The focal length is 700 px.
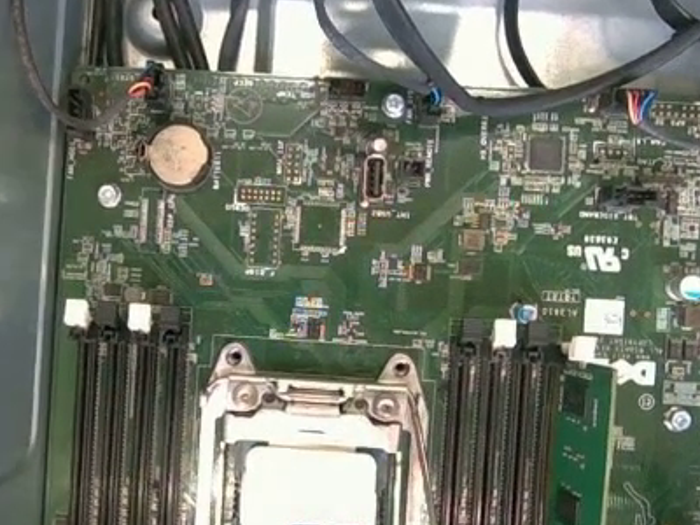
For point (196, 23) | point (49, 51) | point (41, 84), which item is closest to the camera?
point (41, 84)

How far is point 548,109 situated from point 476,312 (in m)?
0.072

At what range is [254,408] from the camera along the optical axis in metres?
0.225

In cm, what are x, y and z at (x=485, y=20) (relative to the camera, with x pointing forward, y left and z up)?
(25.4, -4.8, 8.6)

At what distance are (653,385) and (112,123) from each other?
7.97 inches

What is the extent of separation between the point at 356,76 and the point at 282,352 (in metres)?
0.101

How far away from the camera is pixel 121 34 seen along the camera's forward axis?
0.816ft

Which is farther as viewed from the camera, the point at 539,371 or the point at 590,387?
the point at 539,371

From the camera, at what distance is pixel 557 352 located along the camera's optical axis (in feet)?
0.752

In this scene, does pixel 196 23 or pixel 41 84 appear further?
pixel 196 23

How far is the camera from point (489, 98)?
228mm

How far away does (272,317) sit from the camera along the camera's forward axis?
0.764ft

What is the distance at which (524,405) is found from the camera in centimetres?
23.3

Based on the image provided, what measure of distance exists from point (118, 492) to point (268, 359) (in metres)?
0.068

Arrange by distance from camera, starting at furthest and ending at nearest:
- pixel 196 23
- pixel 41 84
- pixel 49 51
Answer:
1. pixel 196 23
2. pixel 49 51
3. pixel 41 84

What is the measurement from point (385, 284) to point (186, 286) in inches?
2.65

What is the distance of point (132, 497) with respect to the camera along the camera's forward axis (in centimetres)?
22.5

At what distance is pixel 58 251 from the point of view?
232 mm

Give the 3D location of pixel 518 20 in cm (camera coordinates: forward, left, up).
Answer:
(25.5, -5.9, 8.6)

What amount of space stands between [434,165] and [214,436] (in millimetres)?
117

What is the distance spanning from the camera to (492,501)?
0.762ft

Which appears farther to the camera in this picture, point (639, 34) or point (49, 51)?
point (639, 34)

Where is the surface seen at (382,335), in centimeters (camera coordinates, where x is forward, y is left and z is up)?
(23.5, -1.0, -2.4)
